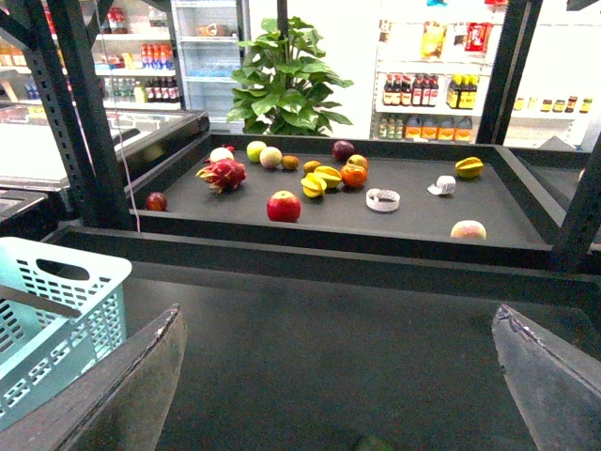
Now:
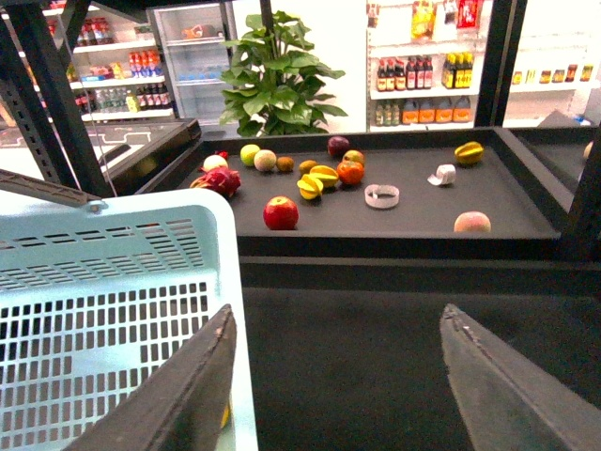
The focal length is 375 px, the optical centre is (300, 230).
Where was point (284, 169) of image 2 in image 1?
[288, 167]
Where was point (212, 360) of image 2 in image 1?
on the gripper
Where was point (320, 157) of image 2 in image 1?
[325, 159]
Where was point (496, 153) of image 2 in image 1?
[494, 170]
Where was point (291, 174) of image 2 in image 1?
[295, 172]
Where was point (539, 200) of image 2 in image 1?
[534, 215]
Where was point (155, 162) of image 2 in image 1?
[162, 149]
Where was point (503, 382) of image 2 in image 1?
on the gripper
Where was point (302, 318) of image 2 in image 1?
[298, 305]
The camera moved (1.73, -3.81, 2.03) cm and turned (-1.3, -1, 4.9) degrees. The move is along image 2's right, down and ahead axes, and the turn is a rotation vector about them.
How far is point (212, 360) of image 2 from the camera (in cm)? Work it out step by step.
Same point in image 1: it moves with the camera, so can't triangulate
Depth ≈ 8.3 cm
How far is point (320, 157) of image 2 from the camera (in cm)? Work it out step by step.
Same point in image 1: (325, 159)
Lens distortion: small
Without the rotation = (325, 159) rotated by (1.3, 1, -4.9) degrees = (325, 148)
Disparity in y = 148 − 157 = -9 px, too small to triangulate
Depth ≈ 145.1 cm
